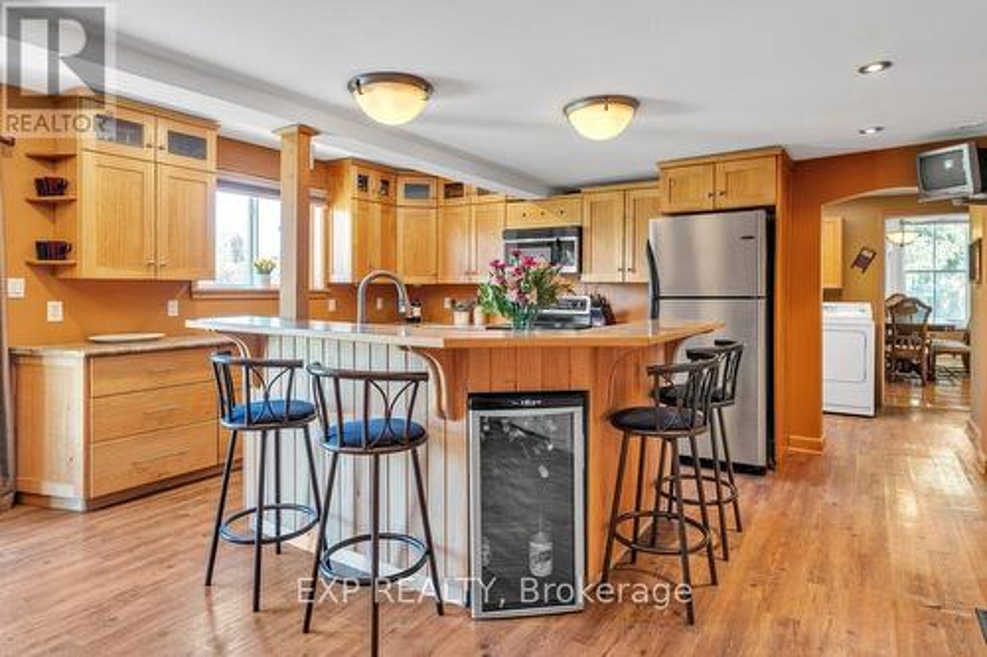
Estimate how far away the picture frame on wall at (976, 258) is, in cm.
475.8
